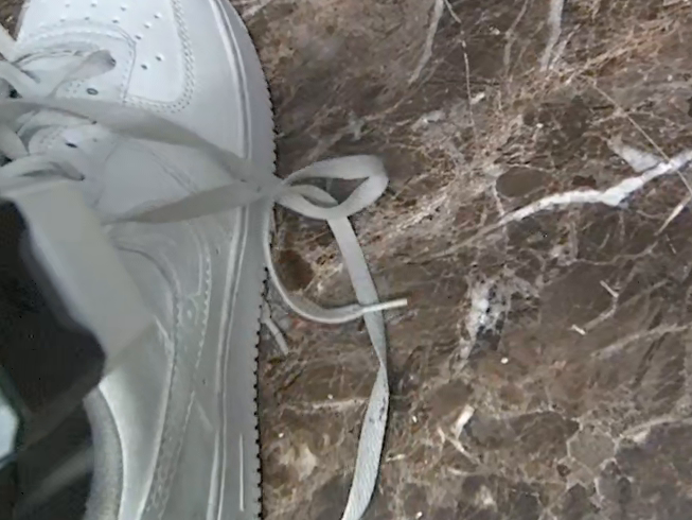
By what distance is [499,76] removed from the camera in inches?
11.34

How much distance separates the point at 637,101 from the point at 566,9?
49 mm

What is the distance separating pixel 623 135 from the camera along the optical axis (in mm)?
268

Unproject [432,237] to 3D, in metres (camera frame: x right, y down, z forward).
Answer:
(0.036, -0.009, 0.282)

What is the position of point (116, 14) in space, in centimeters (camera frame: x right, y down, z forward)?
(-9.1, -9.3, 28.9)

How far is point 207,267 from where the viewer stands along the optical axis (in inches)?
9.59

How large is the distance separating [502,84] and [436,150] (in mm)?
38

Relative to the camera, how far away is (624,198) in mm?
263

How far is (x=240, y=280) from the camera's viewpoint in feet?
0.867

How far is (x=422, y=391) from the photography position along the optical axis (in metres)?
0.271

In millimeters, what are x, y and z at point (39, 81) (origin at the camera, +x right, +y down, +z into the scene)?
(-115, -65, 279)

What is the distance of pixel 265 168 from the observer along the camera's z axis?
287mm

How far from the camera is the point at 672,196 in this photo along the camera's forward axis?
258mm

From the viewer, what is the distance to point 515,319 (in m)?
0.266
